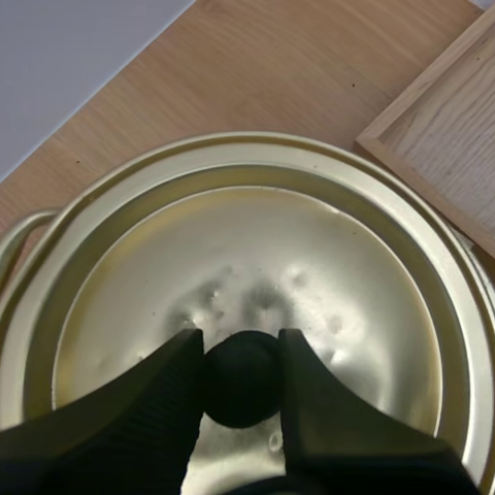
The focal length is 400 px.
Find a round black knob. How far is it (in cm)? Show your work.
Location: (242, 387)
Edges: (242, 332), (242, 428)
Size in the image = 428 - 332 = 96 px
Real size: about 2.8 cm
Depth = focal length * real size / size in the image = 400 * 2.8 / 96 = 11.7 cm
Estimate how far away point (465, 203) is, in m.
0.208
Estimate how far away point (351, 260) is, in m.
0.146
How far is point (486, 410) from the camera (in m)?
0.131
